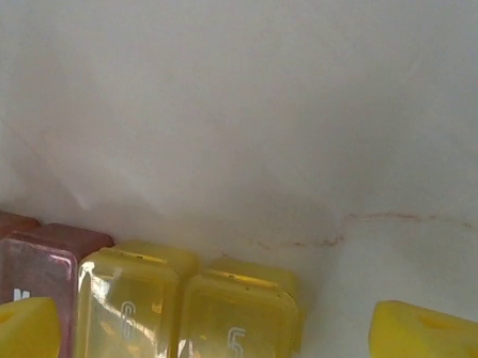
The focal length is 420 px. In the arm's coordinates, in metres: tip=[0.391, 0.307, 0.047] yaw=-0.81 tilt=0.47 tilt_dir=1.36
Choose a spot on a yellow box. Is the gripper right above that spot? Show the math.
Yellow box: pixel (130, 286)
Where the gripper would land: (222, 306)
Offset right in the image ≈ -0.024 m
Offset up in the image ≈ 0.002 m
Image right, in the arm's axes = (cos(yaw), sin(yaw)) = (cos(-0.81), sin(-0.81)) = (0.689, -0.724)
Image up, in the arm's axes = (-sin(yaw), cos(yaw)) = (0.724, 0.689)
Move = offset right × image right + offset up × image up = -0.024 × (0.689, -0.724) + 0.002 × (0.724, 0.689) = (-0.015, 0.019) m
Goal = tip + move = (0.391, 0.307) + (-0.015, 0.019) = (0.376, 0.326) m
Distance to move = √((-0.015)² + 0.019²) = 0.024 m
Lined up (within 0.02 m)? 0.024 ≥ 0.02, so no
